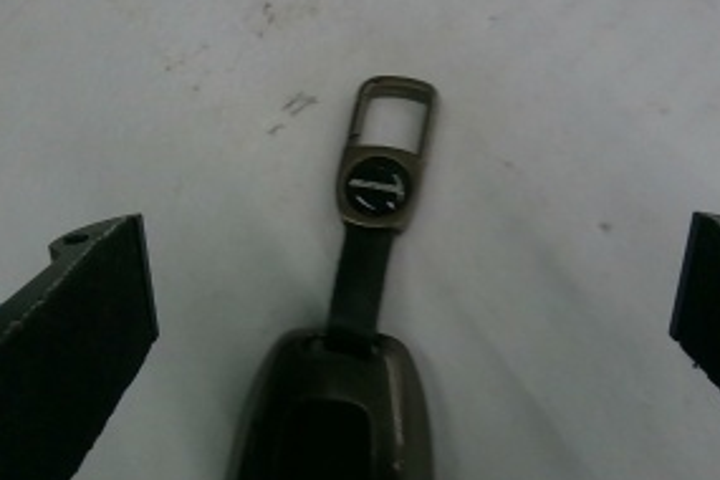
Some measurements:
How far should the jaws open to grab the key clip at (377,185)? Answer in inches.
Something like 0.8 inches.
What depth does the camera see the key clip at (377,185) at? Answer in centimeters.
I'd estimate 12.9 centimeters.
